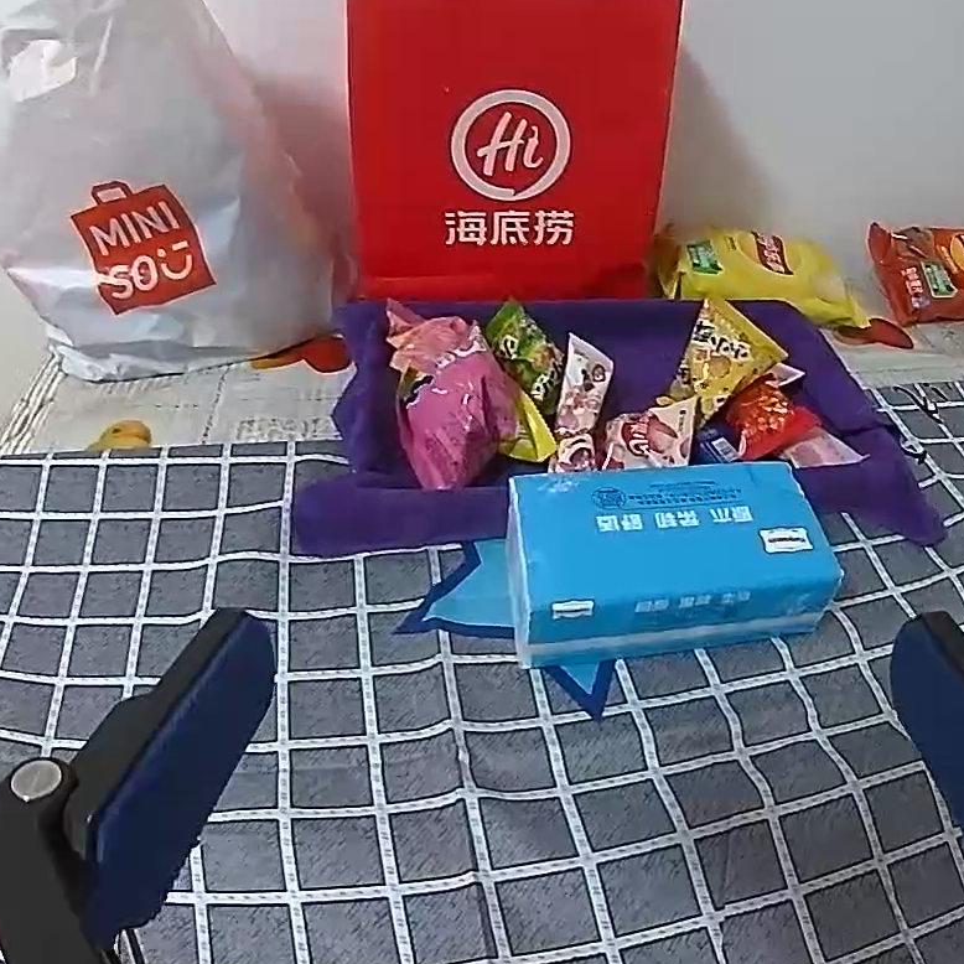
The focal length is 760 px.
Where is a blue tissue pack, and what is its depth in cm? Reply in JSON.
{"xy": [670, 563], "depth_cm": 34.8}
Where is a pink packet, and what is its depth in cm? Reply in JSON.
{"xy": [450, 416], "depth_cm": 43.0}
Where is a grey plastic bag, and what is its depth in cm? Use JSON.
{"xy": [136, 186], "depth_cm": 42.6}
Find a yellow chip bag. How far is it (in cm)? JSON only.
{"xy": [753, 275], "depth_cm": 63.7}
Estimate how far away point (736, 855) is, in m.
0.279
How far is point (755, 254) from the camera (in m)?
0.659
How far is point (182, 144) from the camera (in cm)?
41.8
